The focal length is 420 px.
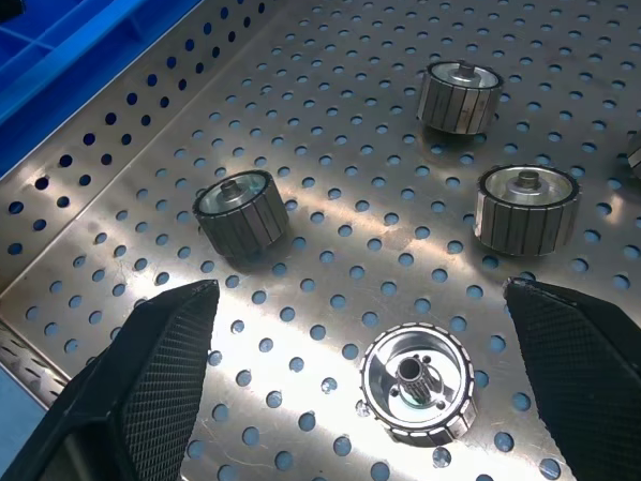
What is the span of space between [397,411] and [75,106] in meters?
0.206

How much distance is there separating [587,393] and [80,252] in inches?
8.84

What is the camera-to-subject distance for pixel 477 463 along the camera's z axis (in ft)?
0.491

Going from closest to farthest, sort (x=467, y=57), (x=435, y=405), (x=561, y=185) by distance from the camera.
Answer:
(x=435, y=405)
(x=561, y=185)
(x=467, y=57)

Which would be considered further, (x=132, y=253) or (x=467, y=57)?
(x=467, y=57)

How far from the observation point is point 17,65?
0.241 meters

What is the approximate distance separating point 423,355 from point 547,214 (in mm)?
71

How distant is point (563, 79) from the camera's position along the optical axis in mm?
233

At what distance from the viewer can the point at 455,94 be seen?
199 millimetres

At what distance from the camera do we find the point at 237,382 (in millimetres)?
175

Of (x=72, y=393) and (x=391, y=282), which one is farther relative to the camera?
(x=391, y=282)

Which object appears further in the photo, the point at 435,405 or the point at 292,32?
the point at 292,32

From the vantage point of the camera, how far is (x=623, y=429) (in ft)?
0.206

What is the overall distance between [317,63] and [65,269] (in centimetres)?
18.8

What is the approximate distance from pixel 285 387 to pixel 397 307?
2.25 inches

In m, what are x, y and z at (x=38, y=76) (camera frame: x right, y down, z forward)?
(-0.129, -0.075, 0.192)

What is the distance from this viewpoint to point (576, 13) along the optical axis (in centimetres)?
25.7

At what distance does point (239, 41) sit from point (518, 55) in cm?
17.2

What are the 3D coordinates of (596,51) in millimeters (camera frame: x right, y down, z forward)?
(154, -105, 240)

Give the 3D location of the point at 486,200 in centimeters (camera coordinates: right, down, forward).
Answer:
(6.7, -1.6, 17.3)

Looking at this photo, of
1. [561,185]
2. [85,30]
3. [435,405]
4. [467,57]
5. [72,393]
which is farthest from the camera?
[467,57]

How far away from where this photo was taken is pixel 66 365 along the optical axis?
18.7 centimetres

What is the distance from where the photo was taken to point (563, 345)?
7.9 centimetres
